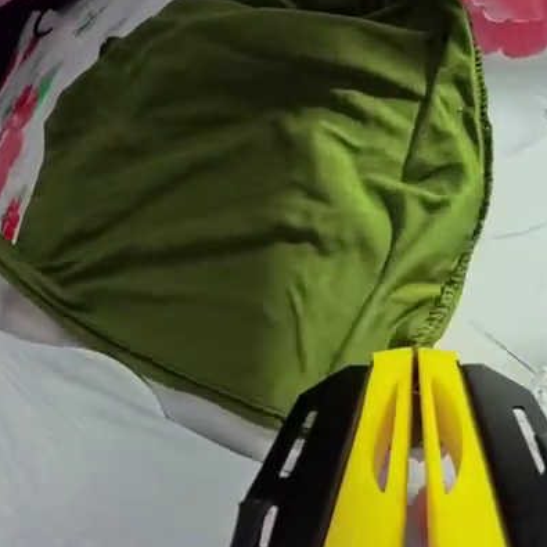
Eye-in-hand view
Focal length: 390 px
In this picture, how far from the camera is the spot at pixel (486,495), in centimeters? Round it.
approx. 6 centimeters
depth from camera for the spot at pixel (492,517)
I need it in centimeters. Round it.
approx. 5 centimeters
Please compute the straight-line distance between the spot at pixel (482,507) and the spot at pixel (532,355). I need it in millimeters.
approx. 127 millimeters
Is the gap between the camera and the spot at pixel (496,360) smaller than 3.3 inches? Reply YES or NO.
NO
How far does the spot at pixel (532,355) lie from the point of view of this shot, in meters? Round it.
approx. 0.15 meters
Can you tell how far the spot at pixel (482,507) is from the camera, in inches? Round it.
approx. 2 inches
